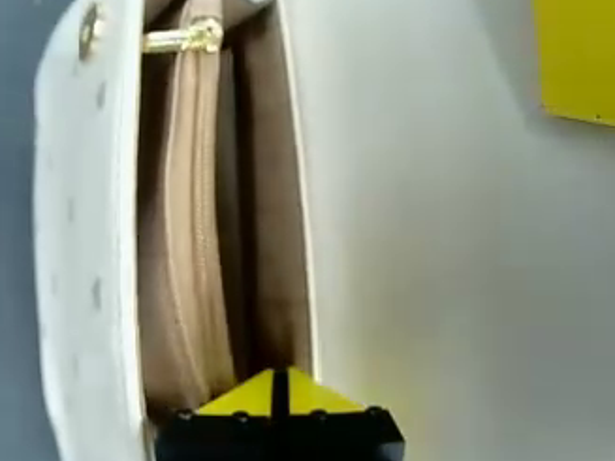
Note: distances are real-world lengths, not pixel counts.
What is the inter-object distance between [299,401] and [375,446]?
0.026m

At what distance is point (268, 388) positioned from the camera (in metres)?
0.099

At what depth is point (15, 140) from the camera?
15.6cm

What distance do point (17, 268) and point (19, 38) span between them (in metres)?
0.123

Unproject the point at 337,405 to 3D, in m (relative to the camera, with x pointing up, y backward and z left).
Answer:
(-0.042, -0.090, -0.008)

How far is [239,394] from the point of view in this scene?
96 millimetres

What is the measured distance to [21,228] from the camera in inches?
6.21

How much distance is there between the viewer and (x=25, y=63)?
158mm

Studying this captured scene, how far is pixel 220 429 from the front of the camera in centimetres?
7.6

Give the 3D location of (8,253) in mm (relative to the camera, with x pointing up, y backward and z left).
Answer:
(-12, -151, 141)

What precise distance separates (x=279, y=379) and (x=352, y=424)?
0.109 ft

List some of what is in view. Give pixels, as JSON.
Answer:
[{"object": "gold clasp", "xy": [181, 40]}, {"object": "zipped pocket", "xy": [194, 226]}]

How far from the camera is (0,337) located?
142 mm

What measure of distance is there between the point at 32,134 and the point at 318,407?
0.604 feet

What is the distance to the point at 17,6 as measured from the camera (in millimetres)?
150
